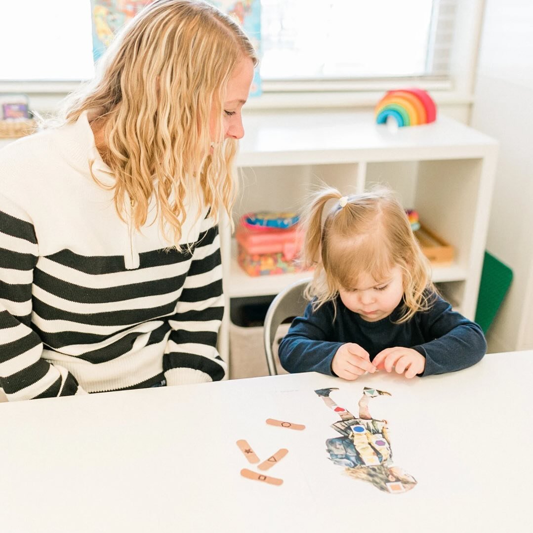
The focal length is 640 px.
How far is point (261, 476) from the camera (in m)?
0.803
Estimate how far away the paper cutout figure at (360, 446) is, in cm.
85.6
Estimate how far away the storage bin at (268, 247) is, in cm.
179.4
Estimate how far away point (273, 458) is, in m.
0.836
